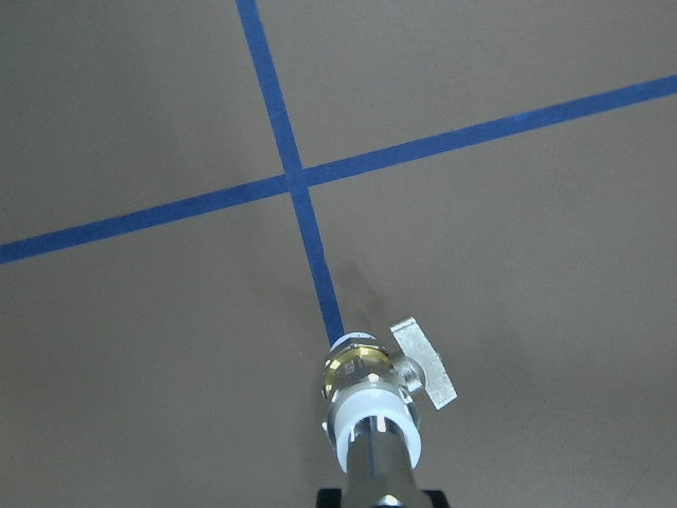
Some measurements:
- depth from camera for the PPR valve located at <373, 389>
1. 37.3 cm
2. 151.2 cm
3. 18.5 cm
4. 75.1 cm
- 3
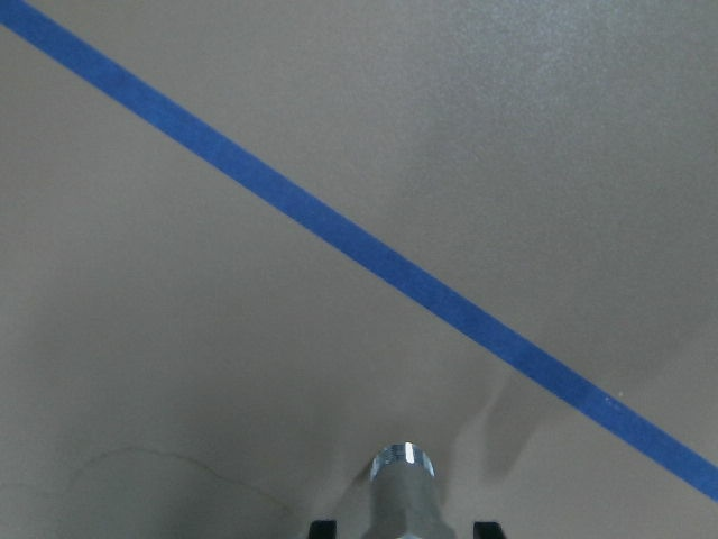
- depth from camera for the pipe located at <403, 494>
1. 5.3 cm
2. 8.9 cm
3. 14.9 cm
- 3
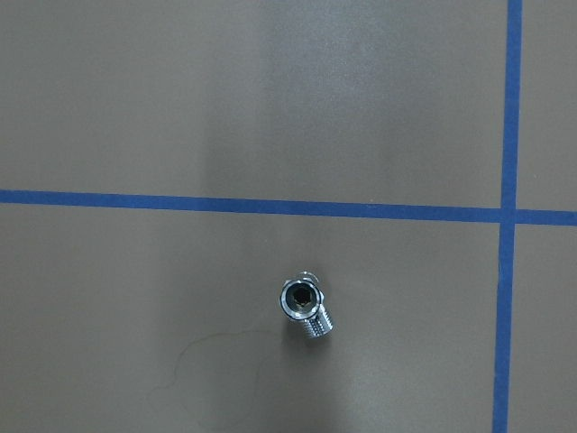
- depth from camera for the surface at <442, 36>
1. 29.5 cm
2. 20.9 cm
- 1
